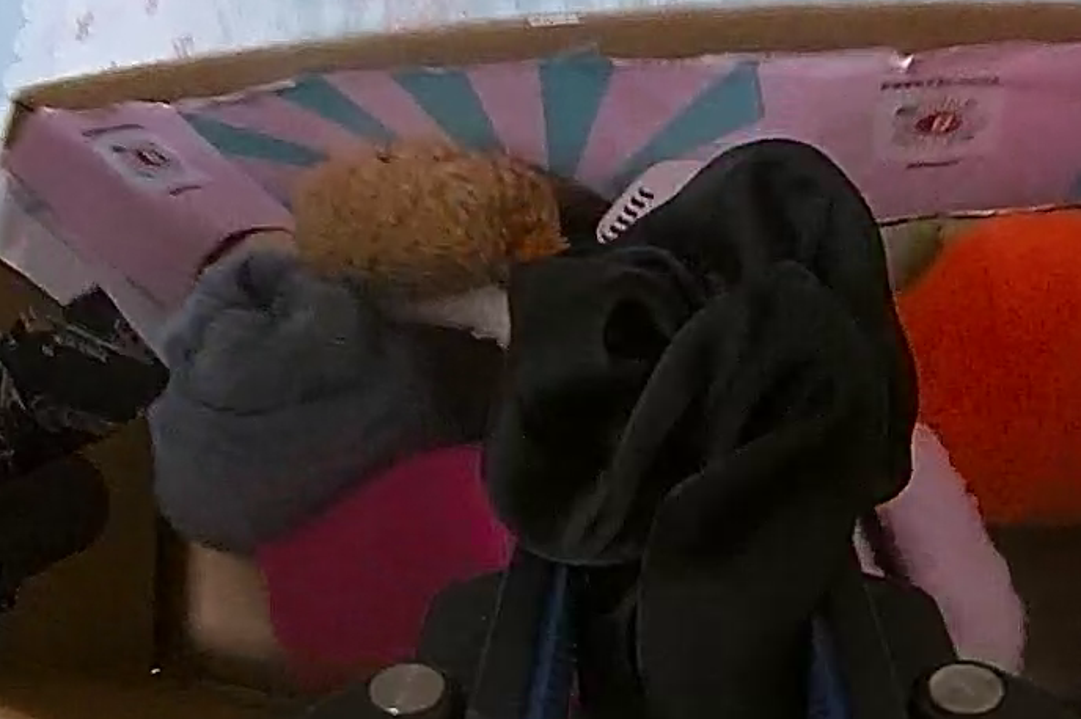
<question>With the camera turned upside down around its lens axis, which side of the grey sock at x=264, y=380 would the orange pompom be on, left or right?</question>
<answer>left</answer>
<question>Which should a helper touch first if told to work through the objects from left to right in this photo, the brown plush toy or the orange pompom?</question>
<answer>the brown plush toy</answer>
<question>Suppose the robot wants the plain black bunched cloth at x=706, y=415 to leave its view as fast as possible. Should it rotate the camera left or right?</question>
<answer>left</answer>
